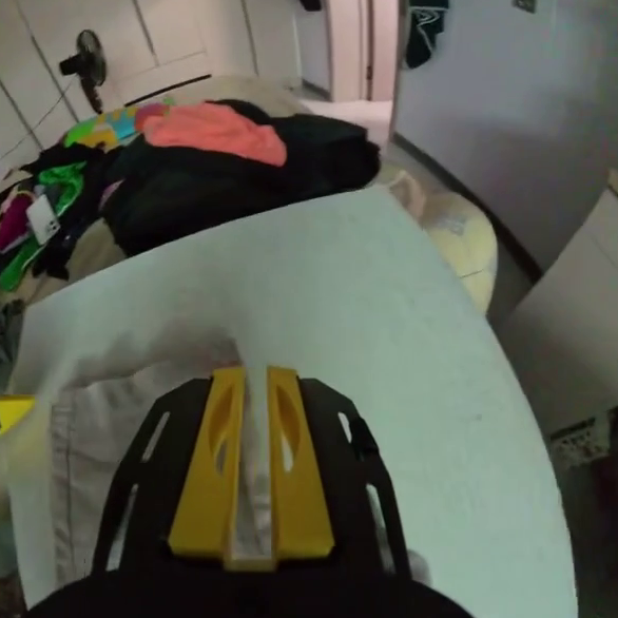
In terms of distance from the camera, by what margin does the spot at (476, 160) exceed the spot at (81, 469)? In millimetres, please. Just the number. 1408
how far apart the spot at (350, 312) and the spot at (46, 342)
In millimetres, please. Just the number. 357
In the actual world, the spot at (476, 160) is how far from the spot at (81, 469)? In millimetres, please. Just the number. 2149
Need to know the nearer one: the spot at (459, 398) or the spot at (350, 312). spot at (459, 398)
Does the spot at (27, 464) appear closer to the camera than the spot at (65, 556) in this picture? no
